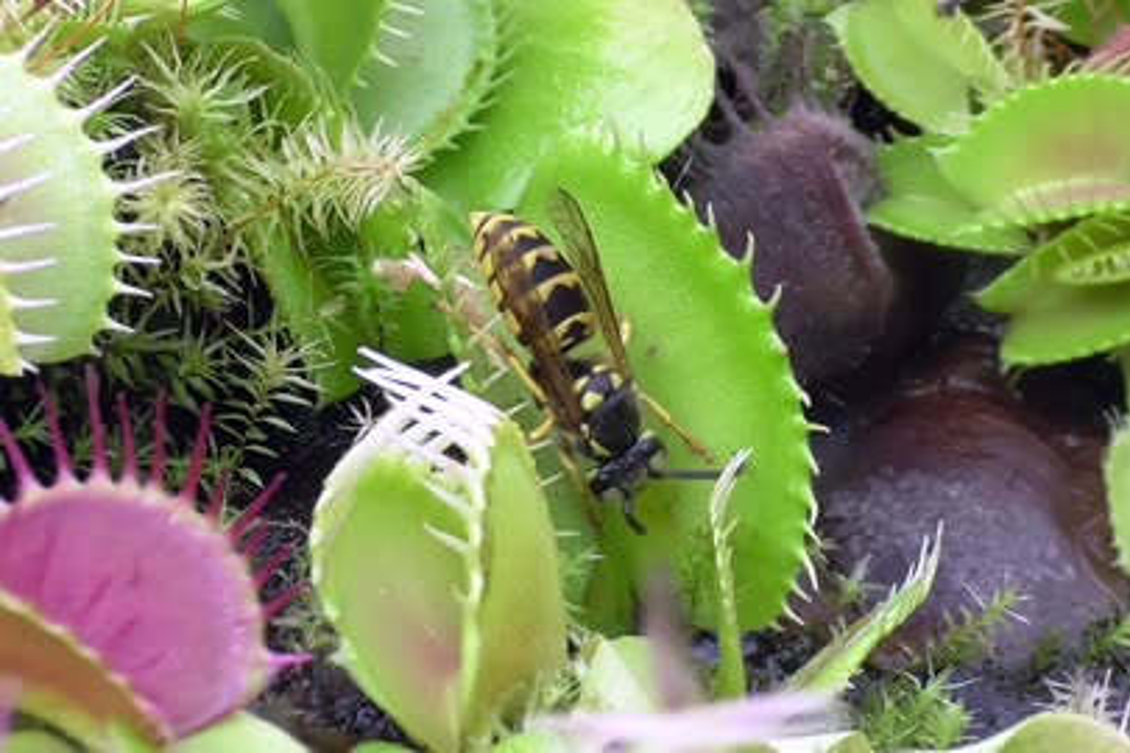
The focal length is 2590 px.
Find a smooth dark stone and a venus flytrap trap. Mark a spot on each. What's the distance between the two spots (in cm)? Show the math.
Smooth dark stone: pixel (977, 506), depth ≈ 13.1 cm
Venus flytrap trap: pixel (696, 386), depth ≈ 11.8 cm
Difference across the image ≈ 1.6 cm
Depth difference = 13.1 - 11.8 = 1.3 cm
Total distance = sqrt(difference across the image^2 + depth difference^2) = sqrt(1.6^2 + 1.3^2) = 2.1 cm
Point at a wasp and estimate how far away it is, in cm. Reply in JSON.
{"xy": [576, 350], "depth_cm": 11.6}
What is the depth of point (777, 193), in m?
0.134
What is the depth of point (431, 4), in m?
0.131
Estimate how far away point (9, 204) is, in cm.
10.6
